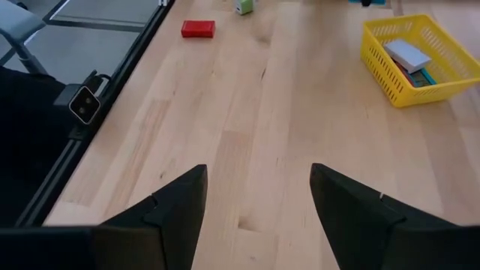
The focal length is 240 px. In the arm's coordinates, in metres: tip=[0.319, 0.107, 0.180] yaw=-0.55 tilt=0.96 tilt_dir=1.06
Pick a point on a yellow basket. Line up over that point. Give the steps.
Yellow basket: pixel (452, 67)
Going straight down, the gripper lands at: (259, 248)
Gap right in the image ~ 0.302 m
Gap up in the image ~ 0.242 m
Image right, in the arm's axes = (cos(yaw), sin(yaw)) = (cos(-0.55), sin(-0.55)) = (0.853, -0.523)
Image up, in the arm's axes = (-sin(yaw), cos(yaw)) = (0.523, 0.853)
Move = gap right * image right + gap up * image up = 0.302 * (0.853, -0.523) + 0.242 * (0.523, 0.853) = (0.384, 0.048) m
New position = tip + move = (0.319, 0.107) + (0.384, 0.048) = (0.703, 0.155) m
Distance to move = sqrt(0.384**2 + 0.048**2) = 0.387 m
Lined up before moving (within 0.02 m)? 0.387 >= 0.02, so no
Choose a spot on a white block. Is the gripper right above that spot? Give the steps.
White block: pixel (403, 52)
Going straight down, the gripper lands at: (259, 248)
Gap right in the image ~ 0.241 m
Gap up in the image ~ 0.277 m
Image right, in the arm's axes = (cos(yaw), sin(yaw)) = (cos(-0.55), sin(-0.55)) = (0.853, -0.523)
Image up, in the arm's axes = (-sin(yaw), cos(yaw)) = (0.523, 0.853)
Move = gap right * image right + gap up * image up = 0.241 * (0.853, -0.523) + 0.277 * (0.523, 0.853) = (0.350, 0.110) m
New position = tip + move = (0.319, 0.107) + (0.350, 0.110) = (0.669, 0.217) m
Distance to move = sqrt(0.350**2 + 0.110**2) = 0.367 m
Lined up (within 0.02 m)? 0.367 >= 0.02, so no
